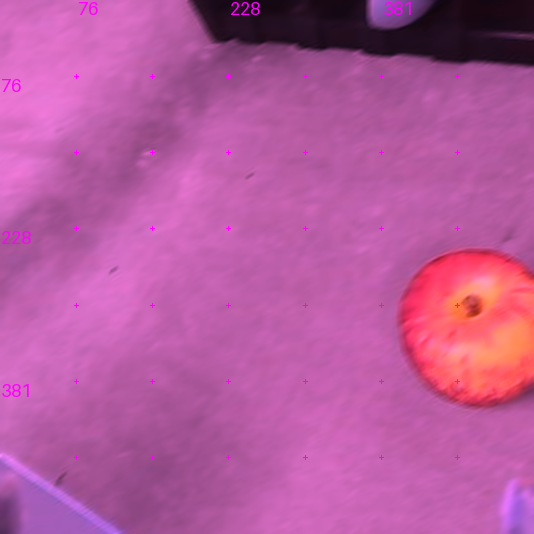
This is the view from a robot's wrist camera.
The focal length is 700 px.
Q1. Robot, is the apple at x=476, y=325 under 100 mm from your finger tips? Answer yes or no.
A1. no

